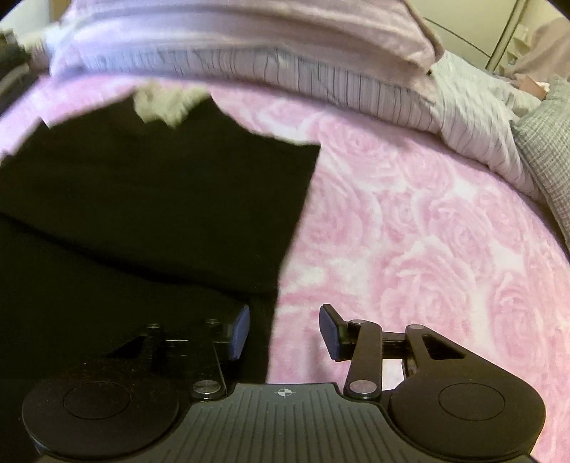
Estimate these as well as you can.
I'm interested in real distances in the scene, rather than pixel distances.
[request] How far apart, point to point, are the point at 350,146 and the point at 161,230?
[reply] 9.9 inches
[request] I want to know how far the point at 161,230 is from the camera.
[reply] 7.8 inches
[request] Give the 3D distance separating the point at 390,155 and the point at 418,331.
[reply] 12.1 inches
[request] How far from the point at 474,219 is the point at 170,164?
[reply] 15.0 inches
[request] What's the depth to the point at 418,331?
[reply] 3.4 inches
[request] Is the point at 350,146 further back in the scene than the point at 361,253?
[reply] yes
